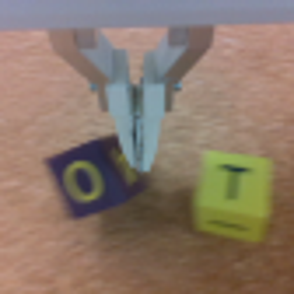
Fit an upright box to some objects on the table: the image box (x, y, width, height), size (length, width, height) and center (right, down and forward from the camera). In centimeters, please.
yellow letter block: [192, 150, 81, 92]; [4.7, 4.2, 3.6]; [4.9, 2.3, 20.3] cm

